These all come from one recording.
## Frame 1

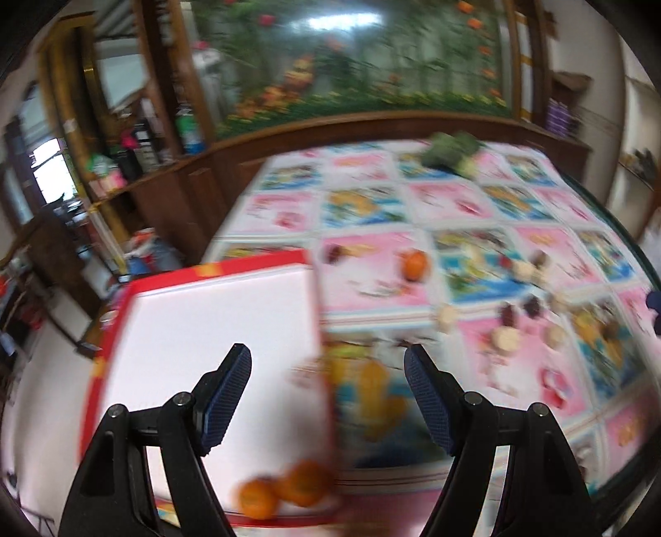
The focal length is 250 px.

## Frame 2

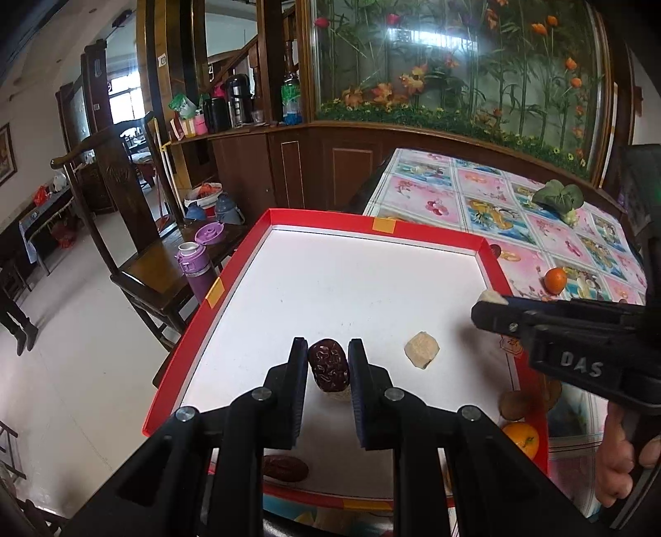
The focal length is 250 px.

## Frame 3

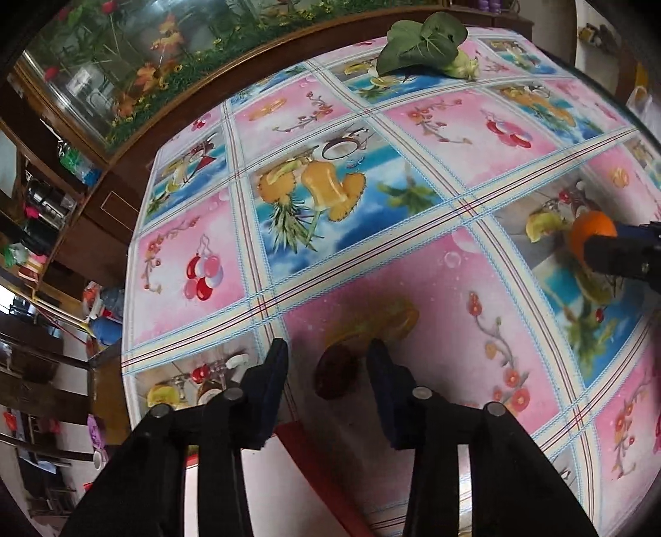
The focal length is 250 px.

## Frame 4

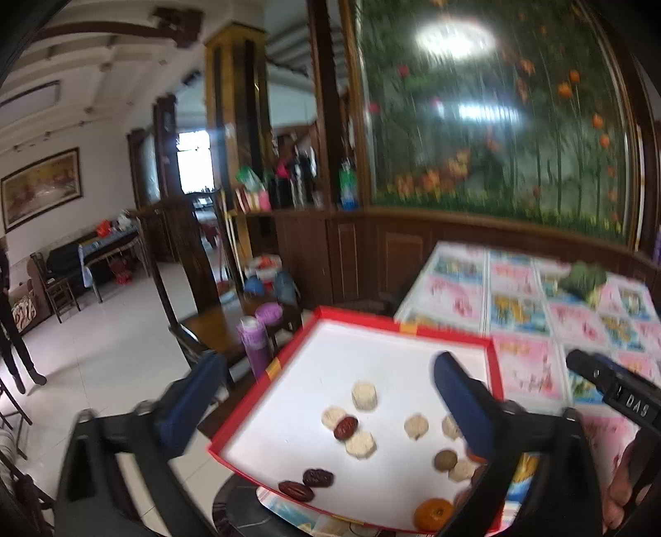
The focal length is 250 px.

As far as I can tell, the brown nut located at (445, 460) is 16.7 centimeters from the camera.
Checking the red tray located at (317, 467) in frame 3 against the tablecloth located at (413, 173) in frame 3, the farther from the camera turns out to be the tablecloth.
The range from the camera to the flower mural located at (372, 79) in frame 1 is 101.3 centimeters.
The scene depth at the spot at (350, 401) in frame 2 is 15.6 centimeters.
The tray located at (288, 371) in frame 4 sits 30.3 centimeters from the camera.
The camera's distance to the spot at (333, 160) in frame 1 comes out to 54.5 centimeters.
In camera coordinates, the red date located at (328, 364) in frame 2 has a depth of 11.0 centimeters.
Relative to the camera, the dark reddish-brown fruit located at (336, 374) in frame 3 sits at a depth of 11.7 centimeters.
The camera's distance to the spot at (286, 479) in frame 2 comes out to 11.0 centimeters.
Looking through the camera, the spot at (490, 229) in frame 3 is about 13.2 centimeters away.
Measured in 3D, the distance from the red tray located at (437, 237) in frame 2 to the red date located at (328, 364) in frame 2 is 22.4 centimeters.
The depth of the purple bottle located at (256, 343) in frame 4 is 54.9 centimeters.
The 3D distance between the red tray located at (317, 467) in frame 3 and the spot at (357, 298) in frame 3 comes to 9.3 centimeters.
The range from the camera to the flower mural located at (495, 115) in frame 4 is 94.1 centimeters.
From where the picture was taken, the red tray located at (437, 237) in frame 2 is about 27.3 centimeters away.
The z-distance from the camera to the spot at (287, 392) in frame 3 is 13.2 centimeters.
